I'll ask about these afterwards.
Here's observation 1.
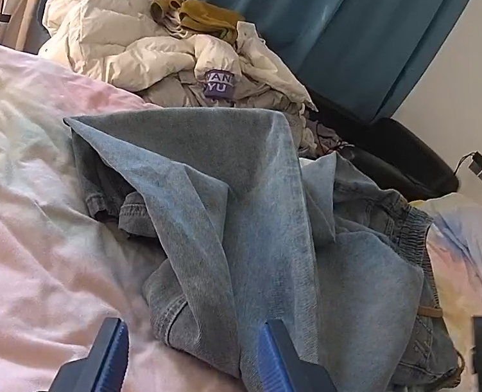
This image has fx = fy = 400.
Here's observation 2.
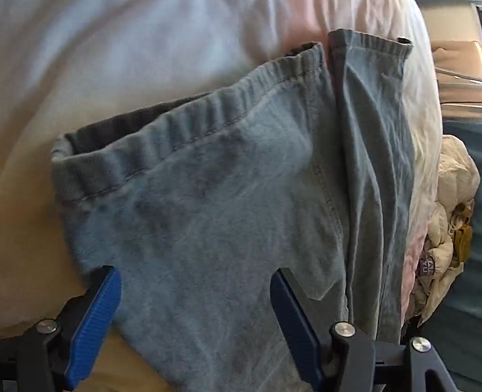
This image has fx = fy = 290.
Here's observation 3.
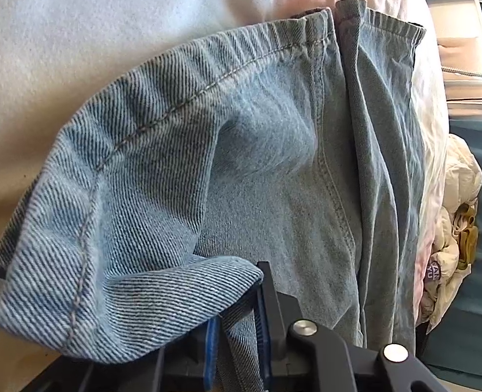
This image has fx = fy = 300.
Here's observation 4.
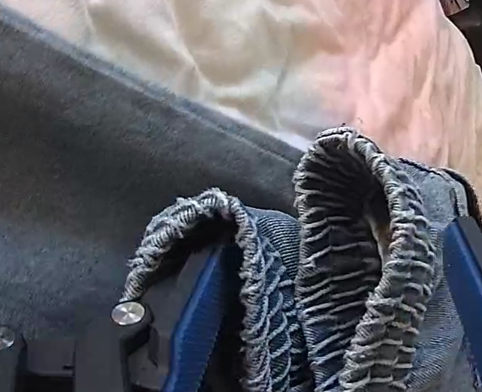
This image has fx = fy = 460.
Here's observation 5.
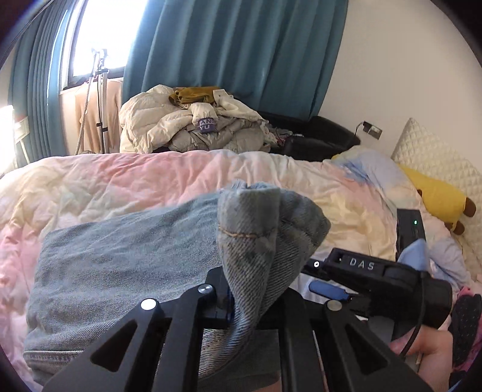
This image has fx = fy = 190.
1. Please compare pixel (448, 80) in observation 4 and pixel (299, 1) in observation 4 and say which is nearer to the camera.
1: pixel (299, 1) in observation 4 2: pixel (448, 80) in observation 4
1
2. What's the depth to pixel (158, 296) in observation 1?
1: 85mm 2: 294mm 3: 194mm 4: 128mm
2
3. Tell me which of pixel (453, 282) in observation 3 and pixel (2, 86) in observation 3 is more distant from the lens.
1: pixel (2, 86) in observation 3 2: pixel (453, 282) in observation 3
2
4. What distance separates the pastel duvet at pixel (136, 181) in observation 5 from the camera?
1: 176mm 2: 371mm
2
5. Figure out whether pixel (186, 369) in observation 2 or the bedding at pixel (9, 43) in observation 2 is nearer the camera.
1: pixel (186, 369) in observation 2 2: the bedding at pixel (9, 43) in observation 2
2
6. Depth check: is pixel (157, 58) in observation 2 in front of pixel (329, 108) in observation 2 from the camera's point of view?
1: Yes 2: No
1
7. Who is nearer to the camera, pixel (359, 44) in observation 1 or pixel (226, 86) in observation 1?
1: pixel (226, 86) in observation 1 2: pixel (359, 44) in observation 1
1
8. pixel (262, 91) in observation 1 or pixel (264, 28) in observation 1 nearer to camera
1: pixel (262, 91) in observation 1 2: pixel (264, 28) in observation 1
1
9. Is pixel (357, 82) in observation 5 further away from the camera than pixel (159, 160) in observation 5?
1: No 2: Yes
2
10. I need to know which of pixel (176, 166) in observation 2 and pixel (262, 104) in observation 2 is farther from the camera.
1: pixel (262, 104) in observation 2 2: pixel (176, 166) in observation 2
1
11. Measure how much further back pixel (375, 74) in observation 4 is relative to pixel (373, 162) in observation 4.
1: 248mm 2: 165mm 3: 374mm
1
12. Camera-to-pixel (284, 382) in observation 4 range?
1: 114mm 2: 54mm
1
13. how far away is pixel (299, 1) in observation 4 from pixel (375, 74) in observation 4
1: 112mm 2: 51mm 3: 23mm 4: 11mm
1
